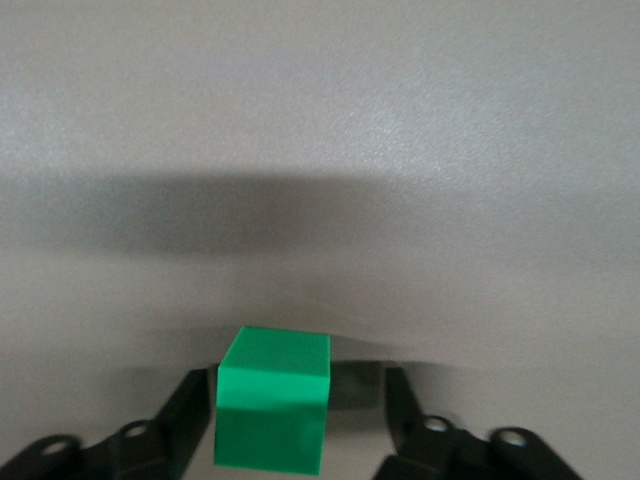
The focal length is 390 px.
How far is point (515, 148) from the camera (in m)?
0.14
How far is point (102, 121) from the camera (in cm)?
14.2
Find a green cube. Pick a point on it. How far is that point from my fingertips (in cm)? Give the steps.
Where the fingertips would meet: at (297, 382), depth ≈ 16.4 cm
Green cube: at (272, 408), depth ≈ 12.1 cm
Forward = object depth − fingertip depth = 12.1 − 16.4 = -4.3 cm
Right of the fingertips ≈ -0.5 cm
Down from the fingertips ≈ -0.7 cm
Total distance = √(forward² + right² + down²) = √((-4.3)² + (-0.5)² + (-0.7)²) = 4.4 cm
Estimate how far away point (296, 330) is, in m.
0.15
